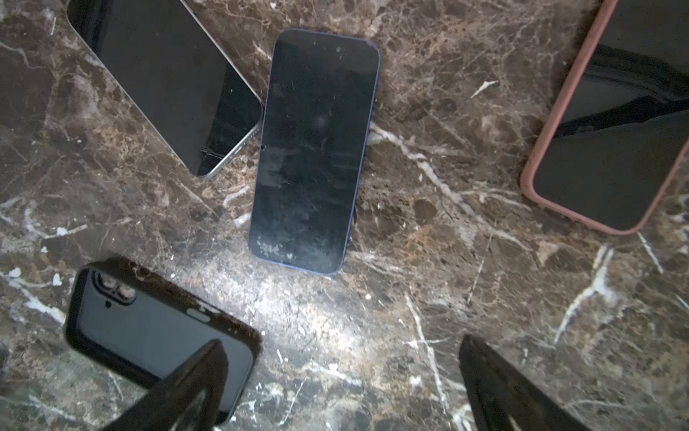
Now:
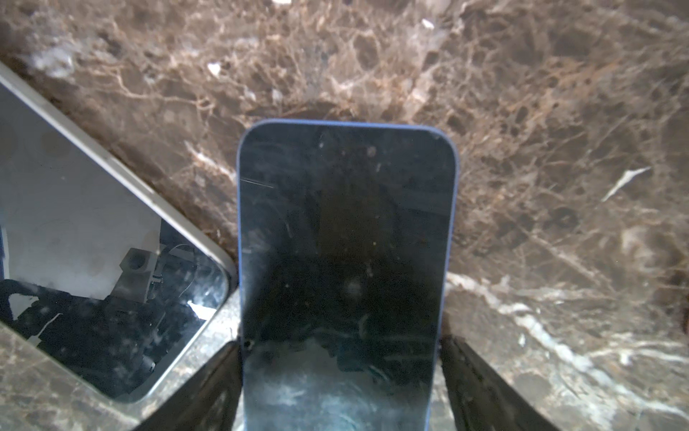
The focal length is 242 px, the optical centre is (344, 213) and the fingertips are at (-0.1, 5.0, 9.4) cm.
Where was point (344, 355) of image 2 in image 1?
[311, 161]
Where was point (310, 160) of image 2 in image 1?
[308, 50]
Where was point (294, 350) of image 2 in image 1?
[286, 154]
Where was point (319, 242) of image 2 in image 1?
[306, 94]
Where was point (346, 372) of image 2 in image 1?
[312, 172]
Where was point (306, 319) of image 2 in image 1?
[294, 136]
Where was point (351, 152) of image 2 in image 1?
[328, 48]
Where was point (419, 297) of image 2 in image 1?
[354, 130]
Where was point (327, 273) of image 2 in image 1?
[308, 111]
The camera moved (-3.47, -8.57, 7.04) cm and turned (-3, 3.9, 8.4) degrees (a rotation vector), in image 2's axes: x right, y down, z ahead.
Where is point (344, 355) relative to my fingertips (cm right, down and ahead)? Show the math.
Same point in image 1: (311, 161)
Lens distortion: small
Without the rotation = (311, 161) rotated by (3, -3.9, -8.4) degrees = (285, 154)
Parallax in y = 154 - 355 = -201 px
Pixels from centre = 154 - 213 = -59 px
Depth = (focal length · move down - pixels from centre · move ahead) / parallax = (242 · (-8.57) - (-59) · 7.04) / (-201) = (-2073.94 - (-415.36)) / (-201) = -1658.58 / (-201) = 8.3 cm
Right of the camera ≈ 0.0 cm
Down from the camera ≈ 4.5 cm
Offset = (right, down, depth) - fingertips = (0.0, 4.5, 8.3) - (-0.1, 5.0, 9.4) = (0.1, -0.5, -1.1) cm
Between the fingers? yes
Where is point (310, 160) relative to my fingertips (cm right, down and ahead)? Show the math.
Same point in image 1: (308, 50)
Lens distortion: small, but non-square pixels can throw off triangulation
Depth ≈ 7.7 cm
Right of the camera = (x - centre x) · depth / focal length = (310 - 344) · 7.7 / 242 = -1.1 cm
Down from the camera = (y - centre y) · depth / focal length = (160 - 213) · 7.7 / 242 = -1.7 cm
Offset = (right, down, depth) - fingertips = (-1.1, -1.7, 7.7) - (-0.1, 5.0, 9.4) = (-1.0, -6.7, -1.7) cm
Between the fingers? no
